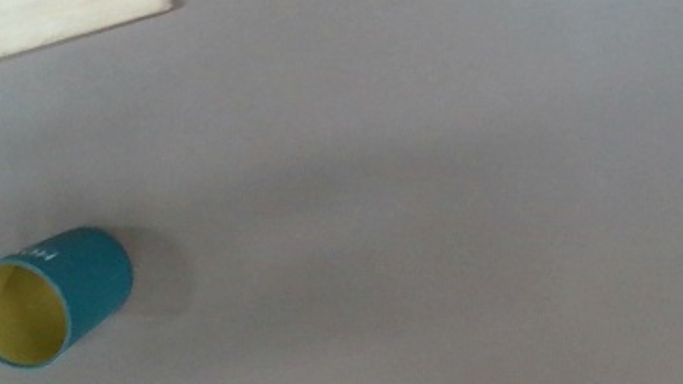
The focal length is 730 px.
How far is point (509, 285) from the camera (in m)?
0.548
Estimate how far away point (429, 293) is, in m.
0.559
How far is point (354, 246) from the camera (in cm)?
55.8
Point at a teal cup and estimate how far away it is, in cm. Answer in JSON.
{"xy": [34, 300], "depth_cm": 57.1}
